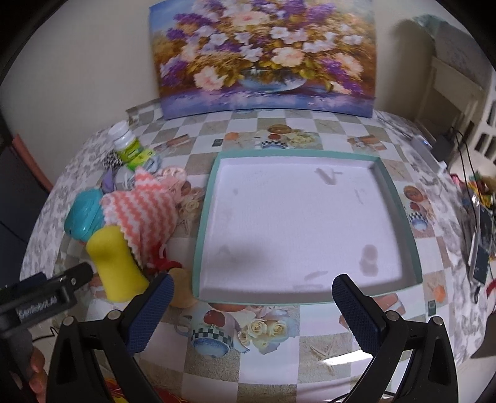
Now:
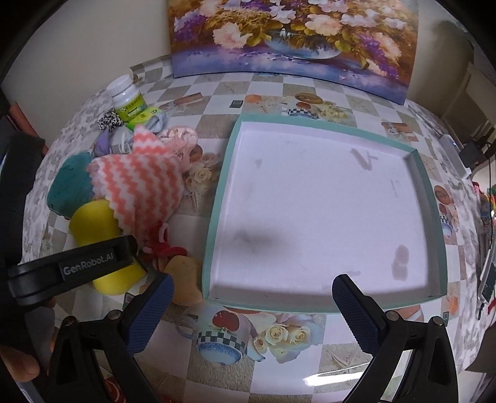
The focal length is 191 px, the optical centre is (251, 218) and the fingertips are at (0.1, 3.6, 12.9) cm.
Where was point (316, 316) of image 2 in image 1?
[290, 311]
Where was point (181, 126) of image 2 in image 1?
[172, 166]
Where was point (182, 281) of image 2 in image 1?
[178, 287]
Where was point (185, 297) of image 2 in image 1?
[181, 301]
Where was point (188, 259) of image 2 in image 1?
[182, 270]
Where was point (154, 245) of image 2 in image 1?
[155, 261]
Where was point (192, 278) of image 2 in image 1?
[186, 285]
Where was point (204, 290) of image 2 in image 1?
[194, 292]
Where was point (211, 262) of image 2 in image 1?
[200, 271]
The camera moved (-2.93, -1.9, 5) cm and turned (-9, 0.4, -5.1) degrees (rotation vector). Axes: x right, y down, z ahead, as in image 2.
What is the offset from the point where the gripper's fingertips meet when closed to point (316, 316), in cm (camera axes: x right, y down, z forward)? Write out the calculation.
In image 1: (290, 311)
Lens distortion: too large to triangulate
Depth by eye: about 16.5 cm
Right of the camera: about 6.6 cm
Down from the camera: about 9.9 cm
From the fingertips = (right, down, depth) - fingertips = (6.6, 9.9, 16.5) - (0.1, 3.6, 12.9) = (6.5, 6.3, 3.6) cm
If I closed now, would that point be between the fingertips? no
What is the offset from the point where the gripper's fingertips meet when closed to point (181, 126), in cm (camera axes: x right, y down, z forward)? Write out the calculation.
In image 1: (172, 166)
Lens distortion: too large to triangulate
Depth by eye: about 24.1 cm
Right of the camera: about -10.2 cm
Down from the camera: about -13.4 cm
From the fingertips = (right, down, depth) - fingertips = (-10.2, -13.4, 24.1) - (0.1, 3.6, 12.9) = (-10.3, -17.0, 11.2) cm
If I closed now, would that point be between the fingertips? no
